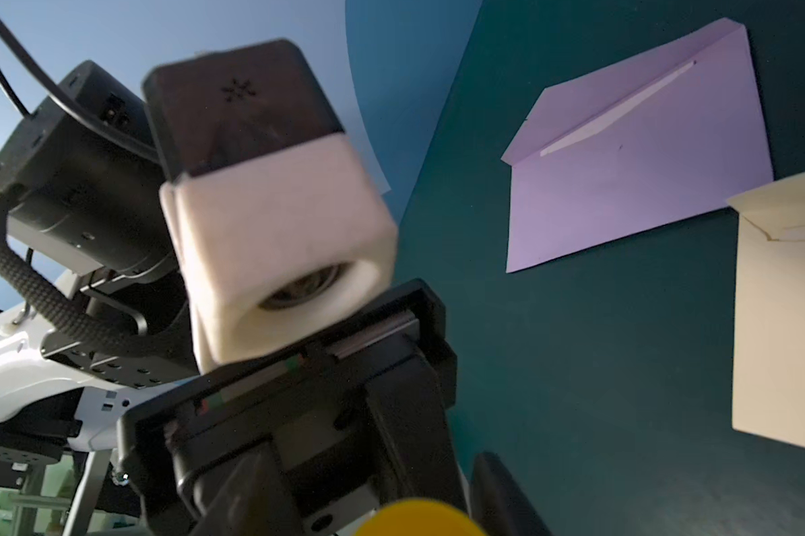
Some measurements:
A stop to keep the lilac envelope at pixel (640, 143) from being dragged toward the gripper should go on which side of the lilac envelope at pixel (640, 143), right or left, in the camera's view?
Left.
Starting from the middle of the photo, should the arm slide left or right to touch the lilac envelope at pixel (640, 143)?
Right.
